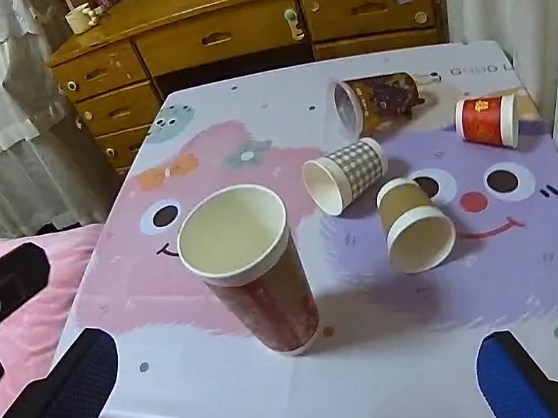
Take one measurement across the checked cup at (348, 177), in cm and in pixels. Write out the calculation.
Actual size ~ 12.4 cm
Edges: (309, 194), (388, 161)
Size in pixels = sqrt((388 - 309)**2 + (194 - 161)**2) = 86 px
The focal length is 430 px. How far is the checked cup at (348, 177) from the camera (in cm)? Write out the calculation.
Depth = focal length * actual size / size in pixels = 430 * 12.4 / 86 = 62.0 cm
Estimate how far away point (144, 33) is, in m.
1.364
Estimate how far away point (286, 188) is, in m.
0.683
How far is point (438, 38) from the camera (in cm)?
129.0
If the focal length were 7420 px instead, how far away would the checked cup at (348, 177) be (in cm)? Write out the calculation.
Depth = focal length * actual size / size in pixels = 7420 * 12.4 / 86 = 1069.9 cm
